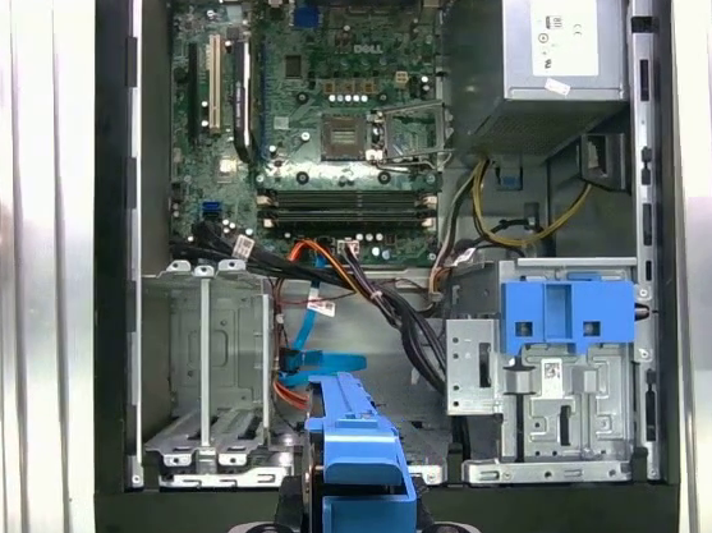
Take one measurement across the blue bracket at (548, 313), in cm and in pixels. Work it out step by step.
True size ≈ 8.2 cm
Edges: (502, 315), (632, 312)
Size in pixels = √((632 − 502)² + (315 − 312)²) = 130 px
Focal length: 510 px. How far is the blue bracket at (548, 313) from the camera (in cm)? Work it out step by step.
Distance = focal length × true size ÷ size in pixels = 510 × 8.2 ÷ 130 = 32.2 cm
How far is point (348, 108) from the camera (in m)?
0.466
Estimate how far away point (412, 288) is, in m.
0.469
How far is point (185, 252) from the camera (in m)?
0.436
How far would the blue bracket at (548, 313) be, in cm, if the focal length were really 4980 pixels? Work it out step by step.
Distance = focal length × true size ÷ size in pixels = 4980 × 8.2 ÷ 130 = 314.1 cm
